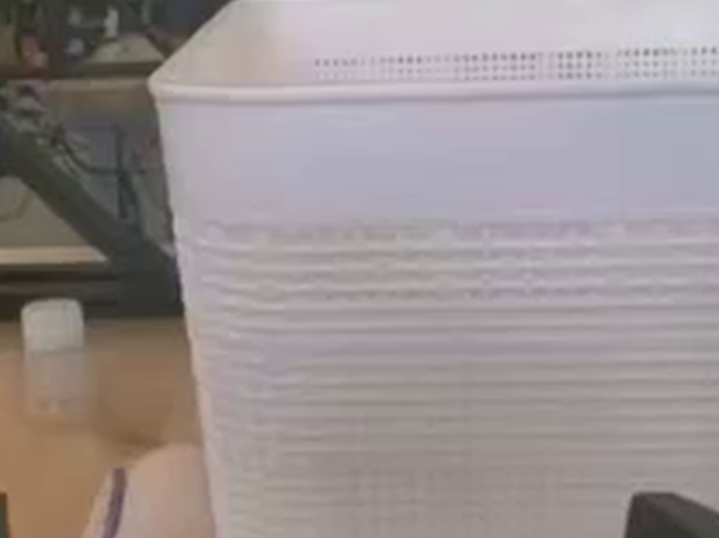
Query: What is the distance between the camera and pixel [609, 157]?
Result: That's 8.1 in.
Query: For my depth test, please say which of pixel [446, 168] and pixel [356, 57] is the farther object.
Result: Pixel [356, 57] lies farther out.
Query: So how far away from us is pixel [5, 144] in this picture?
Result: Roughly 29.0 in from the viewpoint.
